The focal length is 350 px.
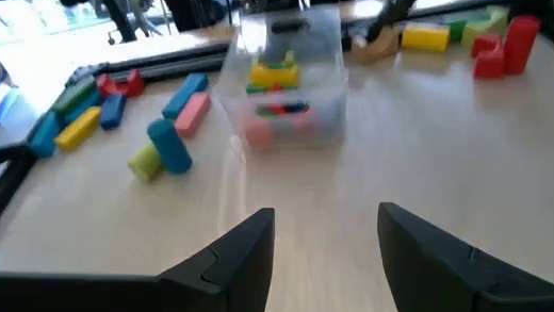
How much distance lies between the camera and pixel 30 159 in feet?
1.520

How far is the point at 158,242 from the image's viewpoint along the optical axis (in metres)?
0.341

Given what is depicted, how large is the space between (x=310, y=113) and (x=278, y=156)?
0.069m

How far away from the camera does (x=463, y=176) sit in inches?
13.05

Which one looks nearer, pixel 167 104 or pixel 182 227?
pixel 182 227

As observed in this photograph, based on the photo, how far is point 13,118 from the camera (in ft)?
7.576

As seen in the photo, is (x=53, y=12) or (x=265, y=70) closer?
(x=265, y=70)

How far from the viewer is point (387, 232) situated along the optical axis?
0.307ft

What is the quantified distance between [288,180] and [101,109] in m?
0.340

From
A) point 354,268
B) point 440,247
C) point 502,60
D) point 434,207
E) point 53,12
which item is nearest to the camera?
point 440,247

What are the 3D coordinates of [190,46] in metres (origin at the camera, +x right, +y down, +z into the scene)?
(-0.153, -0.193, 0.612)

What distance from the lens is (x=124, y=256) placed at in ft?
1.102

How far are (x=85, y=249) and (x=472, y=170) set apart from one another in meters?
0.395

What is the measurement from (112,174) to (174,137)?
11.1 cm

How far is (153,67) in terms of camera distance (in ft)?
1.924

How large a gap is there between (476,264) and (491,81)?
1.449 ft

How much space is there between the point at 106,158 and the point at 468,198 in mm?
423

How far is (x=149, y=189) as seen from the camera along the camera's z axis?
396 mm

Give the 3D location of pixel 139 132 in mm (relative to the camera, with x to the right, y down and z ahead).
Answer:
(-189, -32, 476)

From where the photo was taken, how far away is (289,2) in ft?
1.585

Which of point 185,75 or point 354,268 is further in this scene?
point 185,75

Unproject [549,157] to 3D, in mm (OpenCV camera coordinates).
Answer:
(267, 1, 330)

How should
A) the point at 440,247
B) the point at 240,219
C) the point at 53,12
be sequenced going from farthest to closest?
the point at 53,12 → the point at 240,219 → the point at 440,247
